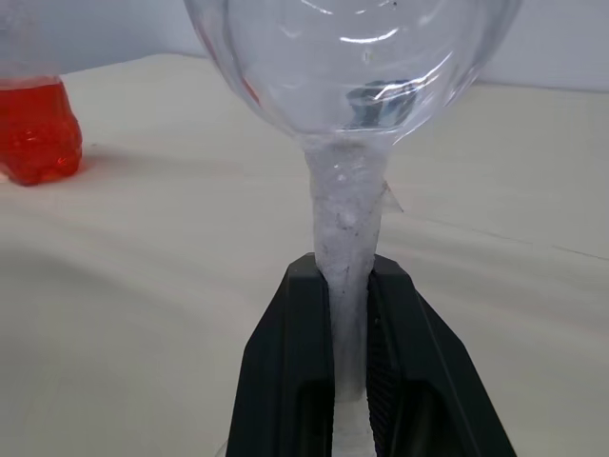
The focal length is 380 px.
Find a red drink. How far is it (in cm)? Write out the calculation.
Location: (37, 143)
Endpoints: (40, 76), (40, 183)
Span in pixels = 183 - 76 = 107 px
True span ≈ 8.5 cm
Depth = focal length * true span / span in pixels = 380 * 8.5 / 107 = 30.2 cm
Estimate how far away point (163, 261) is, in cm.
22.2
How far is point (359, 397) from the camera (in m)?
0.08
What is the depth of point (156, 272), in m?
0.21
